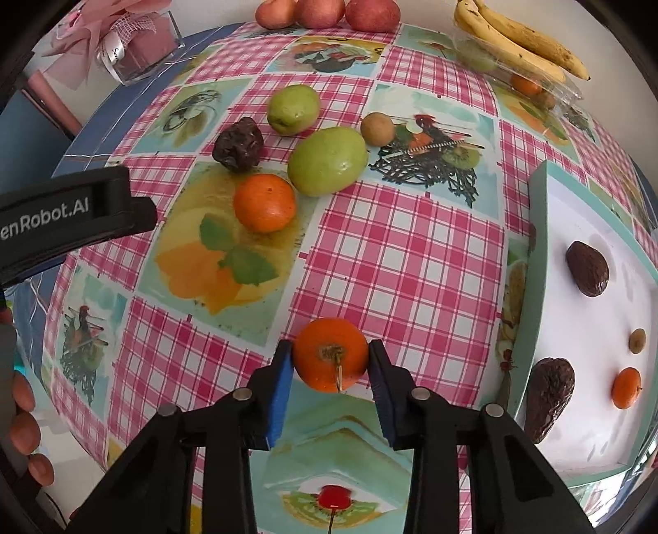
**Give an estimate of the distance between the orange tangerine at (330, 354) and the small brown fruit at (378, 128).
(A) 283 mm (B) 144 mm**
(B)

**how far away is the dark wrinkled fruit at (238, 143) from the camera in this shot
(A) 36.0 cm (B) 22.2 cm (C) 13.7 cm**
(C)

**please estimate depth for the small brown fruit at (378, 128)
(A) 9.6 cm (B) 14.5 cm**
(B)

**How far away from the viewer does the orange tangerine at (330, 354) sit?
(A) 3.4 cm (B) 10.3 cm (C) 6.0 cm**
(B)

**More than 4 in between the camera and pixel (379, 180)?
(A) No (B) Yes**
(B)

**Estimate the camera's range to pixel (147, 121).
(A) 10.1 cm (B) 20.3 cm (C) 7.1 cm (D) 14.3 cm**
(B)

